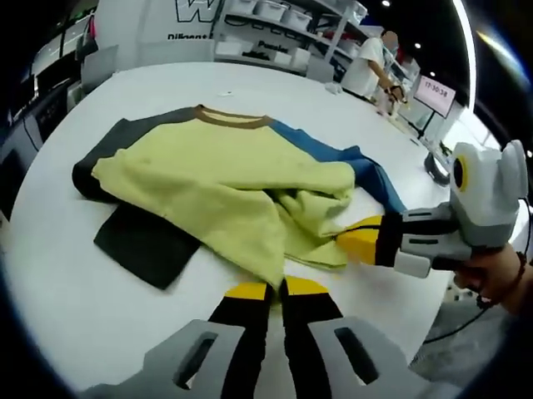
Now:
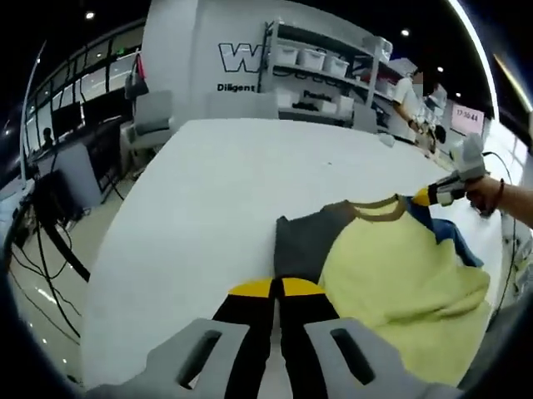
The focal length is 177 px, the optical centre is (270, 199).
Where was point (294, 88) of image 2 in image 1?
[248, 38]
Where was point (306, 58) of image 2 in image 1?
[264, 8]
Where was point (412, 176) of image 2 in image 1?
[346, 118]
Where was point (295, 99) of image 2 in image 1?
[247, 48]
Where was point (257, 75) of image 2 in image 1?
[211, 24]
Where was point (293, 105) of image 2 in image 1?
[243, 54]
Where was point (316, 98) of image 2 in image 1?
[270, 49]
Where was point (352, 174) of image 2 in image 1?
[252, 102]
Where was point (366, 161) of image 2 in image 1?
[284, 95]
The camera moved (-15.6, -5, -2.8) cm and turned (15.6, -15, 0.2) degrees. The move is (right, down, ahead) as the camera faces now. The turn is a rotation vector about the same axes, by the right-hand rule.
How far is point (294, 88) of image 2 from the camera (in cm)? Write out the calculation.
Same point in image 1: (248, 38)
Lens distortion: too large to triangulate
Depth by eye ~ 230.1 cm
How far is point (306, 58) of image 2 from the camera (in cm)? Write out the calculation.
Same point in image 1: (264, 8)
Lens distortion: too large to triangulate
Depth by eye ~ 156.9 cm
